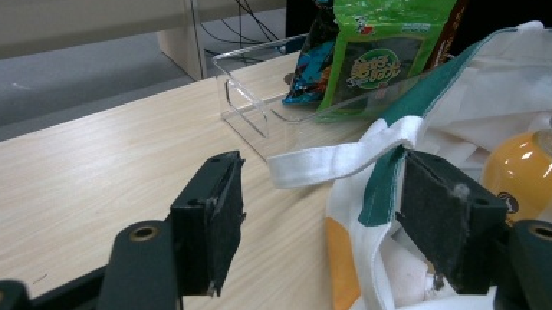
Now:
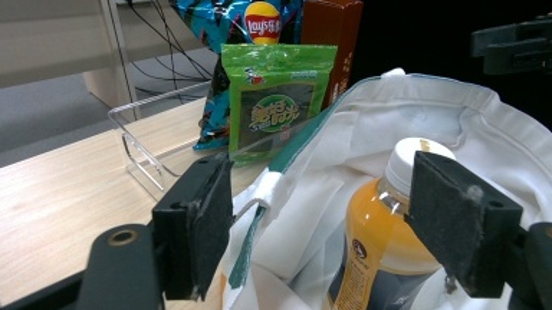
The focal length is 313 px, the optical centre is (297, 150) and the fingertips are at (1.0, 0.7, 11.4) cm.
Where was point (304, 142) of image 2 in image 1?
[441, 90]
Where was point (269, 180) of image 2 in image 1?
[410, 122]
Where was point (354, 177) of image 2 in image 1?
[451, 143]
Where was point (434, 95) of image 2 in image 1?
out of view
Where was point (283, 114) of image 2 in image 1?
[384, 70]
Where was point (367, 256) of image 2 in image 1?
[518, 211]
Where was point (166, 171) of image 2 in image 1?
[274, 115]
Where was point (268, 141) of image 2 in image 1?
[363, 99]
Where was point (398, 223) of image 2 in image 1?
out of view
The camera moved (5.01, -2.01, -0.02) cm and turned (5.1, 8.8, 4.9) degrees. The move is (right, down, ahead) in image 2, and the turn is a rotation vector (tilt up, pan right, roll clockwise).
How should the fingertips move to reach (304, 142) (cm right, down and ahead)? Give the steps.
Match in image 1: (441, 90)
Lens distortion: small
Without the rotation = (441, 90) rotated by (-5.1, -8.8, -4.9) degrees = (381, 112)
Shift in x = 381 - 304 = 77 px
Pixels from centre = 381 - 297 = 84 px
Depth = (focal length * move right - pixels from centre * move ahead) / shift = (313 * 5.01 - 84 * (-0.02)) / 77 = (1568.13 - (-1.68)) / 77 = 1569.81 / 77 = 20.4 cm
Right of the camera = (x - centre x) * depth / focal length = (304 - 297) * 20.4 / 313 = 0.5 cm
Down from the camera = (y - centre y) * depth / focal length = (142 - 150) * 20.4 / 313 = -0.5 cm
Offset = (right, down, depth) - fingertips = (0.5, -0.5, 20.4) - (1.0, 0.7, 11.4) = (-0.5, -1.2, 9.0) cm
Between the fingers? no
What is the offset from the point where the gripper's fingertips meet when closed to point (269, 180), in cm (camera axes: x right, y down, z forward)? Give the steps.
Match in image 1: (410, 122)
Lens distortion: small
Without the rotation = (410, 122) rotated by (-5.1, -8.8, -4.9) degrees = (356, 143)
Shift in x = 356 - 269 = 87 px
Pixels from centre = 356 - 297 = 59 px
Depth = (focal length * move right - pixels from centre * move ahead) / shift = (313 * 5.01 - 59 * (-0.02)) / 87 = (1568.13 - (-1.18)) / 87 = 1569.31 / 87 = 18.0 cm
Right of the camera = (x - centre x) * depth / focal length = (269 - 297) * 18.0 / 313 = -1.6 cm
Down from the camera = (y - centre y) * depth / focal length = (180 - 150) * 18.0 / 313 = 1.7 cm
Offset = (right, down, depth) - fingertips = (-1.6, 1.7, 18.0) - (1.0, 0.7, 11.4) = (-2.6, 1.0, 6.6) cm
Between the fingers? no
